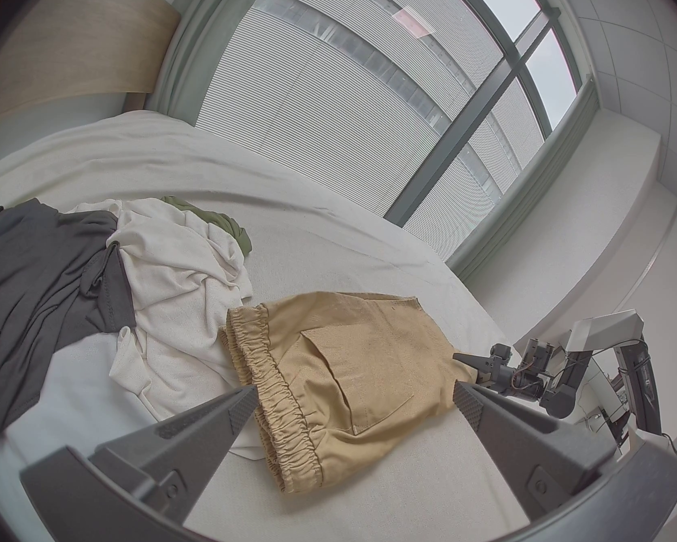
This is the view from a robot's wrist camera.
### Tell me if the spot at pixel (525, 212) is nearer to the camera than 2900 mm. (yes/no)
yes

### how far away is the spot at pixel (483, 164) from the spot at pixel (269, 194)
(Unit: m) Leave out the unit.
1.561

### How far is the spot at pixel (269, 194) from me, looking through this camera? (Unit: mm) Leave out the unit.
551

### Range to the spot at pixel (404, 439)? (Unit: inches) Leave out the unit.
8.2

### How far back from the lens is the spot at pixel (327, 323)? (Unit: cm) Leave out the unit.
25.7

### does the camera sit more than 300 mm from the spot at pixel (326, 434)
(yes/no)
no

